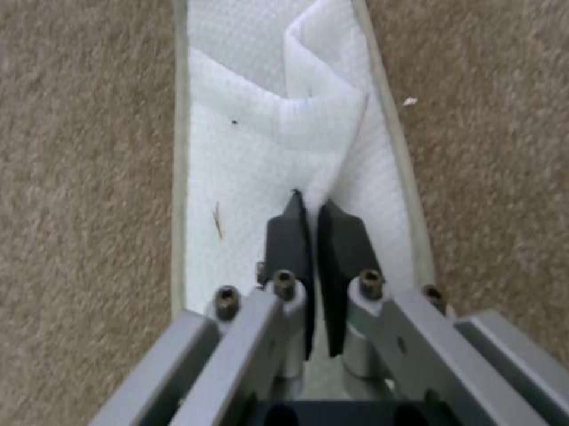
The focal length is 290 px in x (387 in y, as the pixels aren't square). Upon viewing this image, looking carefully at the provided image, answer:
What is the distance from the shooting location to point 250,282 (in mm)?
143

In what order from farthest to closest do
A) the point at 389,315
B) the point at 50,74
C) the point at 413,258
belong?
the point at 50,74 > the point at 413,258 > the point at 389,315

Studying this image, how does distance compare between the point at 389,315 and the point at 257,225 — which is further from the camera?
the point at 257,225

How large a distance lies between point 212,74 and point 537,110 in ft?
0.539

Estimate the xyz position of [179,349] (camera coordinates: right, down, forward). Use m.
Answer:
(-0.025, 0.025, 0.068)

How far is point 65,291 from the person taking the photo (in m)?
0.154

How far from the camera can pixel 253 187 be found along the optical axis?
148 millimetres

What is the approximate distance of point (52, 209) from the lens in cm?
16.1

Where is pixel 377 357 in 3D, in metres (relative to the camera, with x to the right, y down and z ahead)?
(0.030, 0.035, 0.090)

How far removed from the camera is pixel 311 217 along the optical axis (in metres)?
0.130

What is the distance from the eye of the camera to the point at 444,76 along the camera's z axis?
5.53 inches

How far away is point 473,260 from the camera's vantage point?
129 millimetres

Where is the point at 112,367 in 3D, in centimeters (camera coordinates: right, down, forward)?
(-8.9, 6.0, 14.5)

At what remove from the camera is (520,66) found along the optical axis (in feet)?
0.446

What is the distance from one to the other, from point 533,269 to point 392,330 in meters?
0.095

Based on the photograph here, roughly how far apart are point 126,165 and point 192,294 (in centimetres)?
6.7

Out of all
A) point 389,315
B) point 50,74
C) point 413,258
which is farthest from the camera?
point 50,74

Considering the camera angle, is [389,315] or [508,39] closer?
[389,315]

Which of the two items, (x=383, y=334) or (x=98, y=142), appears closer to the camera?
(x=383, y=334)

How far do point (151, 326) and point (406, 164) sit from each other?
0.471 ft

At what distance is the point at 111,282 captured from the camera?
5.96 inches

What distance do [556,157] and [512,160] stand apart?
0.019 meters

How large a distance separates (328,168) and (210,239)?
0.068m
